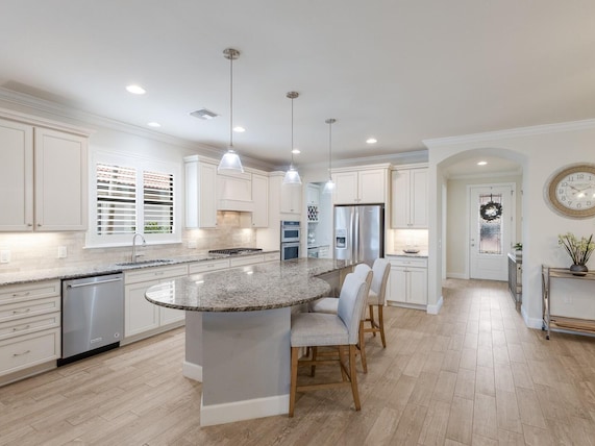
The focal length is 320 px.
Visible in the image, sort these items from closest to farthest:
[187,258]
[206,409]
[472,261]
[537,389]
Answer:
1. [206,409]
2. [537,389]
3. [187,258]
4. [472,261]

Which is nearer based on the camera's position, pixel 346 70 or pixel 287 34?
pixel 287 34

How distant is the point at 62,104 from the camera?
347 centimetres

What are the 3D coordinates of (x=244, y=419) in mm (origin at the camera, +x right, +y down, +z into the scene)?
(-371, 1370, 2223)

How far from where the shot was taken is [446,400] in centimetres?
249

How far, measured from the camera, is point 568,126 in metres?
3.98

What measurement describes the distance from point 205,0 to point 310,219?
4984mm

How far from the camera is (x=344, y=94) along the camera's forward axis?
3.19 meters

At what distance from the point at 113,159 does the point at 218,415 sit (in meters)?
3.34

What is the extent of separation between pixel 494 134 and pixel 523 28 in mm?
2564

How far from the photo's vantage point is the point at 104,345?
3.38 metres

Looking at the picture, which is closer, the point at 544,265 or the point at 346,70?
the point at 346,70

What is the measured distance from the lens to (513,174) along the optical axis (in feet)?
23.9

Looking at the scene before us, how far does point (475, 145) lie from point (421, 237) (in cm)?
186

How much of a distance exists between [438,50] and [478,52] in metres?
0.32

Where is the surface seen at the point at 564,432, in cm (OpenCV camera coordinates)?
(177, 139, 211)

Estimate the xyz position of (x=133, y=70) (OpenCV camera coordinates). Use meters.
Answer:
(-1.39, -1.30, 2.72)

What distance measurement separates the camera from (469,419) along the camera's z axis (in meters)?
2.25

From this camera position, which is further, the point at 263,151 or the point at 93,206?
the point at 263,151

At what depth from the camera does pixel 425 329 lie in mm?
4168

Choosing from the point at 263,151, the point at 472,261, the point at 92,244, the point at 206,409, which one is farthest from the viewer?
the point at 472,261

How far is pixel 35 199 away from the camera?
312cm

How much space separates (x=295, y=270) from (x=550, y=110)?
338 cm
